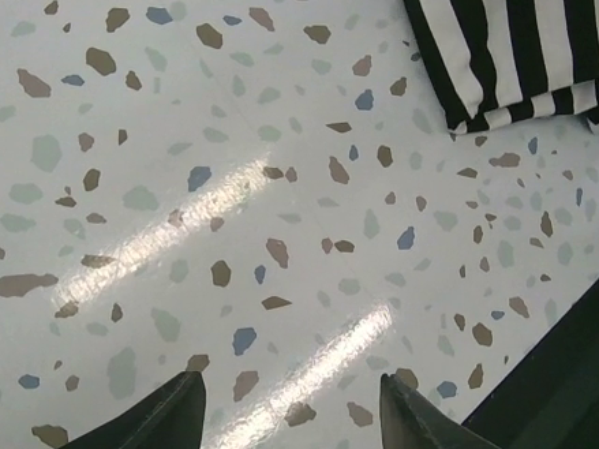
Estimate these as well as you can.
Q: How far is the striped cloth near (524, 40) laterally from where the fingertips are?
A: 15.6 cm to the right.
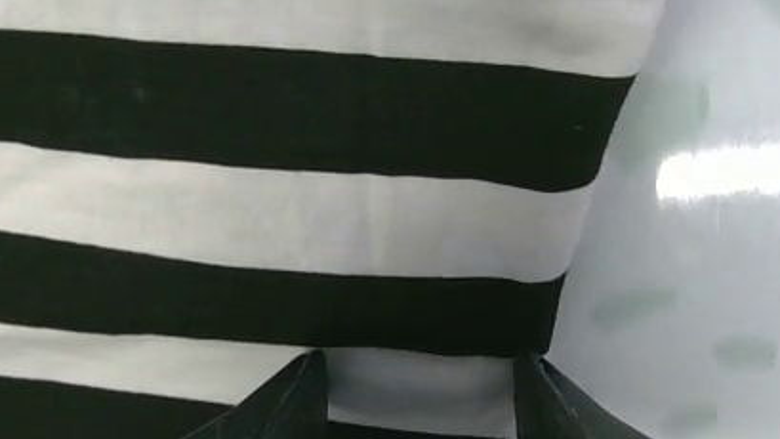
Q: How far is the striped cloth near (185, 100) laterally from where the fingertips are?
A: 3.9 cm to the left.
